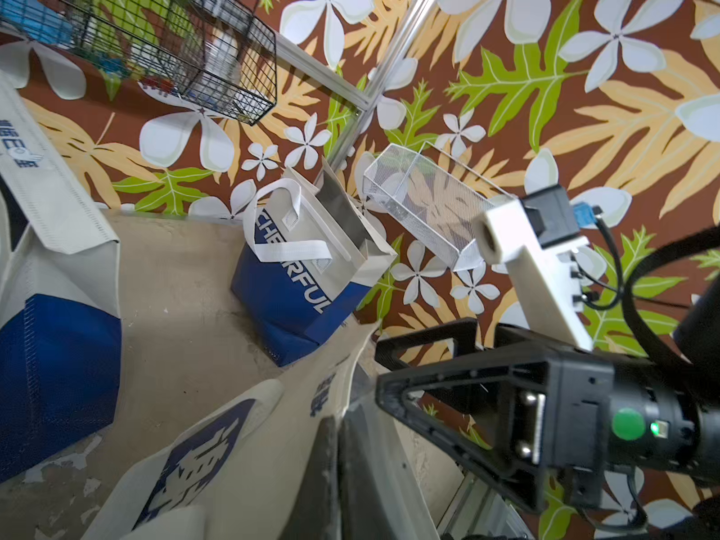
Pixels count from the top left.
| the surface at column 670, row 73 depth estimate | 47.4cm. |
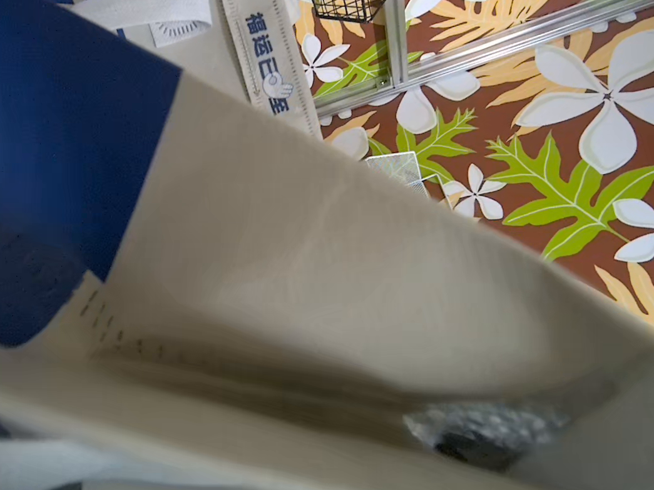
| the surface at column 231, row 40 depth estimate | 21.2cm. |
